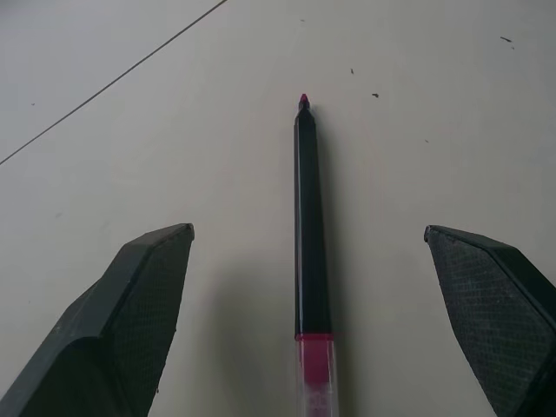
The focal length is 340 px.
Between the spot at column 366, row 325 and the spot at column 357, row 82, which is further from where the shot was taken?
A: the spot at column 357, row 82 B: the spot at column 366, row 325
A: the spot at column 357, row 82
Relative to the spot at column 388, row 331, how far back does the spot at column 316, row 95 sit?
A: 2.6 cm B: 4.8 cm C: 1.4 cm
B: 4.8 cm
Work out how far the spot at column 204, row 354 is from the camera's viewpoint.
A: 14.6 cm B: 31.3 cm C: 10.0 cm D: 21.4 cm
C: 10.0 cm
